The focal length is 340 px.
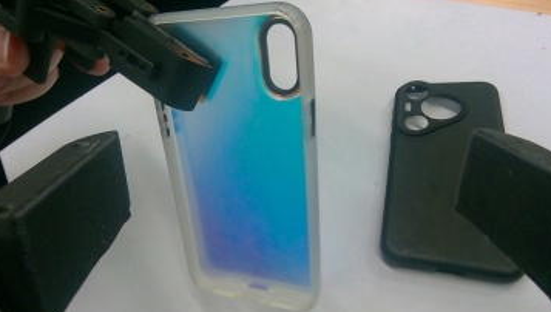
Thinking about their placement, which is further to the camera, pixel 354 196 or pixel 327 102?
pixel 327 102

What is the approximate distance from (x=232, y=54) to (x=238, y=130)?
0.034m

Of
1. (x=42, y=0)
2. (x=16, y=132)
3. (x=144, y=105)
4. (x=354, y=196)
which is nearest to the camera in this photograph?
(x=42, y=0)

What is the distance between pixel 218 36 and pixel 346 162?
0.167 meters

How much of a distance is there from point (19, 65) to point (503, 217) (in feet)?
0.617

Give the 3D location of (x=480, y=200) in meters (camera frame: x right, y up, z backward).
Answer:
(0.050, -0.011, -0.082)

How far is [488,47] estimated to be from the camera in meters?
0.315

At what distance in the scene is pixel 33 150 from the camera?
1.351 ft

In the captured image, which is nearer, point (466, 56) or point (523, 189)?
point (523, 189)

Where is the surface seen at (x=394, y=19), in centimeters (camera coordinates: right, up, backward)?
(13.8, 15.9, -38.7)

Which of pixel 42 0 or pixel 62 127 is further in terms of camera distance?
pixel 62 127

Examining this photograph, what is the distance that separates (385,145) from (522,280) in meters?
0.124

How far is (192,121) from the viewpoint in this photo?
6.30 inches

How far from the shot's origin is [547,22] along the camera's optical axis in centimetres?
31.6

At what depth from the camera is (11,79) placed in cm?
16.6

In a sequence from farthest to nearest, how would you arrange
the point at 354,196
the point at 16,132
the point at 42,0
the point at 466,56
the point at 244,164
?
the point at 16,132 → the point at 466,56 → the point at 354,196 → the point at 244,164 → the point at 42,0

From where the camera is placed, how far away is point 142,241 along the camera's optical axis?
27.7 centimetres

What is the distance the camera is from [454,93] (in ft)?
0.903

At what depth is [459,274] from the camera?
199mm

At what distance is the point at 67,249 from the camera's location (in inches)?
2.50

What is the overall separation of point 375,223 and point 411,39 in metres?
0.221

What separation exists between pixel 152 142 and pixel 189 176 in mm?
206

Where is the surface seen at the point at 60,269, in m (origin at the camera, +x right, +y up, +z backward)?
(-0.040, -0.021, -0.062)
